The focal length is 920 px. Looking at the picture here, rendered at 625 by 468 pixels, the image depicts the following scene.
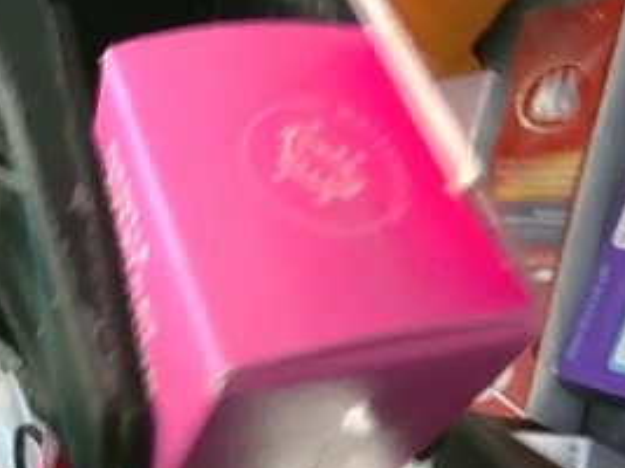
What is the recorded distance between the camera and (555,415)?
37.1 centimetres

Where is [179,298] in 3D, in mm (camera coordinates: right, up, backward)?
(-11, -5, -75)

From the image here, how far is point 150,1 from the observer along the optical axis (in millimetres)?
147

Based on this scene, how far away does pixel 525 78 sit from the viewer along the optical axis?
1.446 feet

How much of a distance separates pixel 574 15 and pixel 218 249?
1.290 ft

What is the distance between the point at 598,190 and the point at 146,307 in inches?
13.28

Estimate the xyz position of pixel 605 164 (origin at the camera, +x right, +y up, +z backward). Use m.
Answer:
(0.120, 0.028, -0.396)

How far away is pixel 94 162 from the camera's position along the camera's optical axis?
0.304ft

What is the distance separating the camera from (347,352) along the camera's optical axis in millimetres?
73

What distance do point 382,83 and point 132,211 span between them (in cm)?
2.7

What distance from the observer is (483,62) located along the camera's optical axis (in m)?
0.524

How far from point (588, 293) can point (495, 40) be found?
200mm

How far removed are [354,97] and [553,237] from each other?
0.322 meters

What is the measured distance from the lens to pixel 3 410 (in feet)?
2.485

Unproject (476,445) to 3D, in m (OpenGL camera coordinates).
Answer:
(0.022, -0.029, -0.124)

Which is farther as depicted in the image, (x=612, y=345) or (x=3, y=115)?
(x=612, y=345)

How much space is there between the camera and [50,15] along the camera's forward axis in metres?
0.099

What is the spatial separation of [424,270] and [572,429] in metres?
0.323

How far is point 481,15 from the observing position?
1.626 feet

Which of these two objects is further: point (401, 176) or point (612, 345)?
point (612, 345)
